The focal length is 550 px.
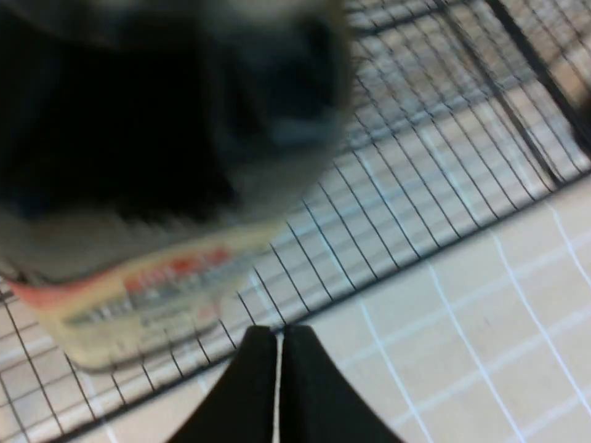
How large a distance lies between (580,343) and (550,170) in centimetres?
11.3

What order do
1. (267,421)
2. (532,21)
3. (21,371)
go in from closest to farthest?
(267,421), (21,371), (532,21)

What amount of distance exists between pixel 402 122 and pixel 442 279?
10.3 cm

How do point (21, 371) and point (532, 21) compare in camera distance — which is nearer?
point (21, 371)

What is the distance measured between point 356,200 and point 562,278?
0.14 meters

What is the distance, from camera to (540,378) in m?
0.33

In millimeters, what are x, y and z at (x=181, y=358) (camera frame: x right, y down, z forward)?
(-59, 71, 286)

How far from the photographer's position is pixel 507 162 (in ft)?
1.22

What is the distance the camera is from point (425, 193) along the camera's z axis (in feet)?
1.14

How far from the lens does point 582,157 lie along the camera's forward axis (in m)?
0.39

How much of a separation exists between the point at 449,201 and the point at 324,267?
0.307ft

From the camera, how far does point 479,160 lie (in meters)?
0.37

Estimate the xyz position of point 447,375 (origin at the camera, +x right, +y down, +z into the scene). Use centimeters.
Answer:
(8.4, 8.6, 31.3)

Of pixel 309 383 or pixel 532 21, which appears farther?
pixel 532 21

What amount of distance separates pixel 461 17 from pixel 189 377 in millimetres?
310

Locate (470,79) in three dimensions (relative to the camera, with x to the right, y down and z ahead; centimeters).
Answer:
(11.9, -9.7, 38.9)

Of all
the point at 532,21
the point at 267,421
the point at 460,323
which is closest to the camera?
the point at 267,421

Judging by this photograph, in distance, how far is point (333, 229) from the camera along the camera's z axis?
1.068ft

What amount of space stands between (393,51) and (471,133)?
0.07 meters

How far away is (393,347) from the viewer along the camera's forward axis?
12.23 inches

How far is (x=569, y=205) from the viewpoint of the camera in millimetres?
374

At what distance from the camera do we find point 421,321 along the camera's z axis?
0.32 meters

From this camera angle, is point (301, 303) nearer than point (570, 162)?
Yes
